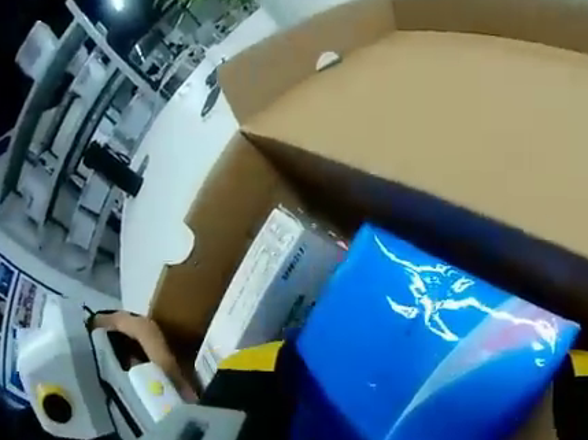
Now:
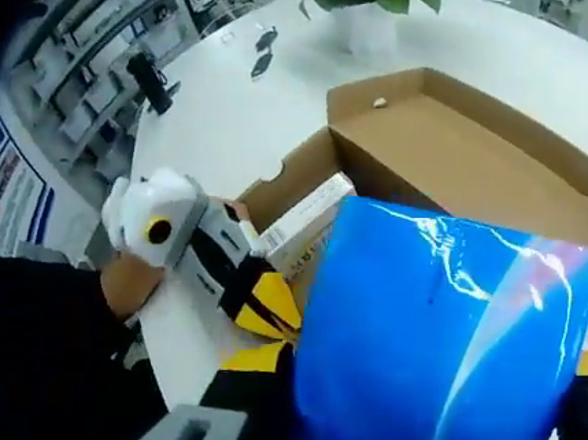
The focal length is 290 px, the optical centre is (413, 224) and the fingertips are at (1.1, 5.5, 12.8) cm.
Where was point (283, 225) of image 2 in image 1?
[214, 339]
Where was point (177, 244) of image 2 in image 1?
[95, 408]
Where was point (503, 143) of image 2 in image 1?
[559, 52]
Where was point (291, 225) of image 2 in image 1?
[223, 337]
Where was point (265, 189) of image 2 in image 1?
[178, 279]
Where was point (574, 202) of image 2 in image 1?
out of view
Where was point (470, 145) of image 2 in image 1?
[515, 67]
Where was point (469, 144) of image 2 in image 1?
[511, 66]
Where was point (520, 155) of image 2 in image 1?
out of view
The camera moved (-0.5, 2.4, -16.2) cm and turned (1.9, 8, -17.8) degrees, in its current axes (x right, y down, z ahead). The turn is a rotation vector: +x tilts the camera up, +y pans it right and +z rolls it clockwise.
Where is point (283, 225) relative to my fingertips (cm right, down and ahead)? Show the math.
In image 1: (214, 339)
Lens distortion: too large to triangulate
Depth by eye: about 26.0 cm
Right of the camera: about -12.6 cm
Down from the camera: about 0.1 cm
Offset = (right, down, depth) - fingertips = (-12.6, 0.1, 26.0) - (1.1, 5.5, 12.8) = (-13.7, -5.4, 13.2) cm
Between the fingers? no
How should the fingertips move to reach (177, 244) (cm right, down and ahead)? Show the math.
In image 1: (95, 408)
Lens distortion: too large to triangulate
Depth by eye: about 18.1 cm
Right of the camera: about -19.6 cm
Down from the camera: about 1.7 cm
Offset = (right, down, depth) - fingertips = (-19.6, 1.7, 18.1) - (1.1, 5.5, 12.8) = (-20.7, -3.8, 5.3) cm
Between the fingers? no
